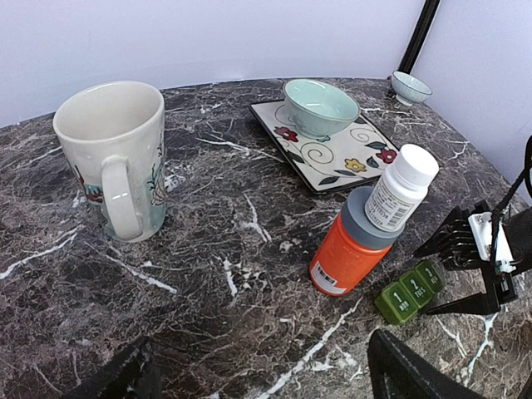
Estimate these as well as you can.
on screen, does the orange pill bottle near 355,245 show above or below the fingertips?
Above.
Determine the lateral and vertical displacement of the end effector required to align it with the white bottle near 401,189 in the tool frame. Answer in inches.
3.4 inches to the right, 1.1 inches up.
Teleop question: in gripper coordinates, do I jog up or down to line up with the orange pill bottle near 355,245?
Down.
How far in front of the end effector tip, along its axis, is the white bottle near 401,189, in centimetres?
9.0 centimetres.
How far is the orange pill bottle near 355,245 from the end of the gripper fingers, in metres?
0.136 metres.
